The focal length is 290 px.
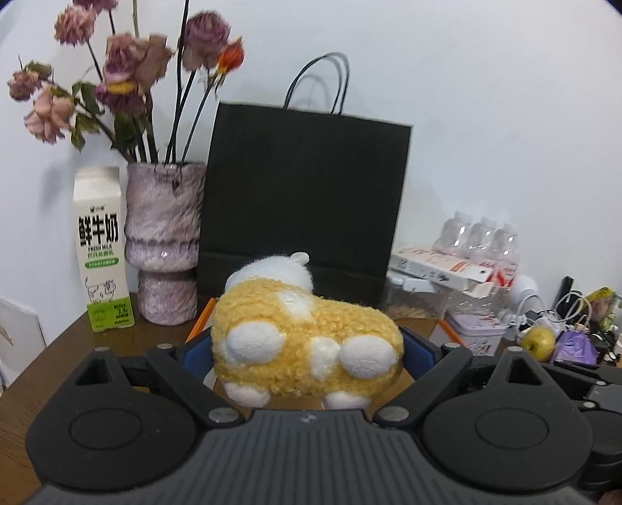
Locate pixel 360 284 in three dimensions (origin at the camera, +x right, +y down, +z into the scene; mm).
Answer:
(69, 35, 384)

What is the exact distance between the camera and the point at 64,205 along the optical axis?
1.450 feet

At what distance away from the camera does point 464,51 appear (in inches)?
15.05

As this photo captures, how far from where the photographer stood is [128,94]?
0.23 meters

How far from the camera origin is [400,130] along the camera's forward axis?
12.60 inches

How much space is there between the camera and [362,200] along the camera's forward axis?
353 mm

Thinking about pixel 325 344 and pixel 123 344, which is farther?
pixel 123 344

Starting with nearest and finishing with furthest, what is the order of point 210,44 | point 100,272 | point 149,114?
1. point 210,44
2. point 149,114
3. point 100,272

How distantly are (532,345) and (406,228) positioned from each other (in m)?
0.32

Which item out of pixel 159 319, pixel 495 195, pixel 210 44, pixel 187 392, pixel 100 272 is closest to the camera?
pixel 187 392

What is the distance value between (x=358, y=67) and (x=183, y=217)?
1.192ft

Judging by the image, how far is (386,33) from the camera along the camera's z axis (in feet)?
1.24

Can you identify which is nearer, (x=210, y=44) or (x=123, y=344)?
(x=210, y=44)

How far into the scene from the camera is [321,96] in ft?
1.36

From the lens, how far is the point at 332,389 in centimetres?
10.8

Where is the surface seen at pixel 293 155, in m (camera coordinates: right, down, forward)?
(-0.020, -0.127, 0.342)

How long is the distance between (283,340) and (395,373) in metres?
0.05

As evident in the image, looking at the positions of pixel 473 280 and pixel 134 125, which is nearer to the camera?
pixel 134 125

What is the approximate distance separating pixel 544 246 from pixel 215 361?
700 mm

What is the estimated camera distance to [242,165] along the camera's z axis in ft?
1.13

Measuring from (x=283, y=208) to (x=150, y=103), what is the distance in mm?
214

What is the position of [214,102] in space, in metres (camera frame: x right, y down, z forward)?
(-0.156, -0.256, 0.409)

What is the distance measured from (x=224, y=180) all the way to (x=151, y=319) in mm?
242
